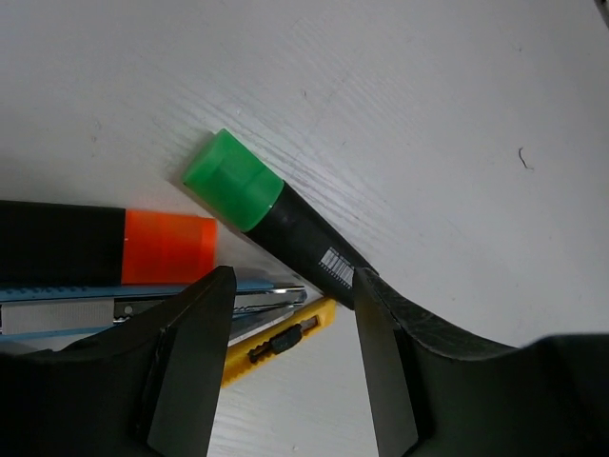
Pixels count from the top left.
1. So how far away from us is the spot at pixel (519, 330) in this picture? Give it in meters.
0.269 m
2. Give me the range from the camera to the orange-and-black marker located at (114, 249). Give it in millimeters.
124 mm
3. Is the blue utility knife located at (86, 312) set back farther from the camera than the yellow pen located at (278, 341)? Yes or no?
No
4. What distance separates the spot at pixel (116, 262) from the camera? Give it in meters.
0.125 m
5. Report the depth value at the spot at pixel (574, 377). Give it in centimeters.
3.2 cm
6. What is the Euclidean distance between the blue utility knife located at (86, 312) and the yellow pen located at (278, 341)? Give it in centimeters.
7.8 cm
